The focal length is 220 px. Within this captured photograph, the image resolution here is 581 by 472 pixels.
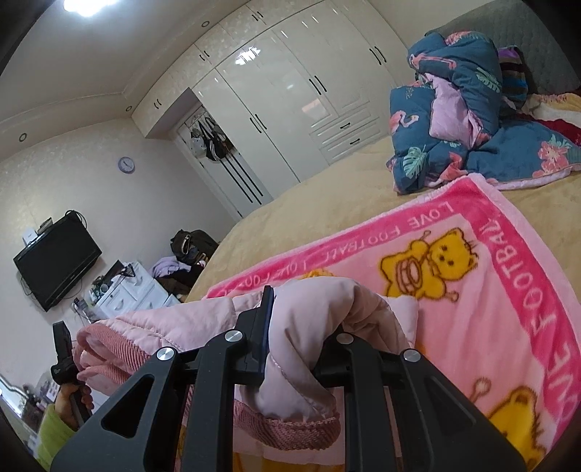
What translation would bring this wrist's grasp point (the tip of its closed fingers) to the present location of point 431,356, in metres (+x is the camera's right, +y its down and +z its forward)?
(0.209, 0.138, 0.117)

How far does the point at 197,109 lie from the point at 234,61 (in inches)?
44.90

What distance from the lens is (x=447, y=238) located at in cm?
39.0

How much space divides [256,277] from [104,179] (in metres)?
2.26

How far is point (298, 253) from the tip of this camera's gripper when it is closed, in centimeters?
60.4

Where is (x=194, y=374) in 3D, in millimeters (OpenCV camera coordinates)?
(-34, 48, 64)

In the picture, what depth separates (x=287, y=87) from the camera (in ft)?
6.64

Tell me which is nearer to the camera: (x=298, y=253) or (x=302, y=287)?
(x=302, y=287)

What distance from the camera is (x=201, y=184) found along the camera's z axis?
10.771 feet

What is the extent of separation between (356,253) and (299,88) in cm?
221.5

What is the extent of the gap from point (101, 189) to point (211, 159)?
5.841 feet

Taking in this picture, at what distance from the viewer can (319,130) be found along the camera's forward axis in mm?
2251

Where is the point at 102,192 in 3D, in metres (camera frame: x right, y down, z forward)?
(-1.934, -0.475, 1.679)

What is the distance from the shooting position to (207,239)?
2.38 meters

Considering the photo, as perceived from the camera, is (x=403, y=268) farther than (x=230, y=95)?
No

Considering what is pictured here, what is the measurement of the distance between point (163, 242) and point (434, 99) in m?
2.62

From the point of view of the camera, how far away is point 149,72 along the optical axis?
67.98 inches

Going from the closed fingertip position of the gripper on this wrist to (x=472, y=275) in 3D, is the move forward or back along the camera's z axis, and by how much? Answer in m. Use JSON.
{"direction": "forward", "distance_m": 0.153}

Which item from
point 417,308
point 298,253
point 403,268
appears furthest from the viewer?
point 298,253

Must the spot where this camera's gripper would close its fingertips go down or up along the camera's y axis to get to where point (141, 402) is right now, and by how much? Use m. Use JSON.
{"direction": "down", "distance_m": 0.018}

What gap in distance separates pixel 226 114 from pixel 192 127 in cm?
104.0

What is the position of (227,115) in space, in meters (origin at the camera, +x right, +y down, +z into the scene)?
(-0.723, -1.441, 2.248)

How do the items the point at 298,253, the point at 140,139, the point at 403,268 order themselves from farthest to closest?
the point at 140,139 → the point at 298,253 → the point at 403,268

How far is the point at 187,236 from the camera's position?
7.431 feet

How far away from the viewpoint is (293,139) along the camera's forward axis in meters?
2.34

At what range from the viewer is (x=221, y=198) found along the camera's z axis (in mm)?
3504

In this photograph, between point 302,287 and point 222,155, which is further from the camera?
point 222,155
